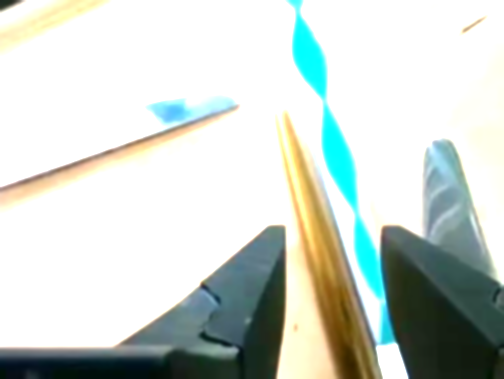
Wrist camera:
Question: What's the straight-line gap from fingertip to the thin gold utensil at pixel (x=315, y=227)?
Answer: 25 millimetres

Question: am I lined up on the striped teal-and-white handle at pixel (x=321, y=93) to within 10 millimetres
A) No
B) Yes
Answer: A

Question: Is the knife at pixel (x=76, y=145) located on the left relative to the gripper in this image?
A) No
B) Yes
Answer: B

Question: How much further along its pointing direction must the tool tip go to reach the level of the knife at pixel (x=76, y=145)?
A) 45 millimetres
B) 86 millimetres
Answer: A

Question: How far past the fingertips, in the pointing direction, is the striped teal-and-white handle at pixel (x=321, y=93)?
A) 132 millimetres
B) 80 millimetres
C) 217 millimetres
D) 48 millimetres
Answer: D

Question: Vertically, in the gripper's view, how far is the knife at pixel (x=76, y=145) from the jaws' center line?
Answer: 10 millimetres up

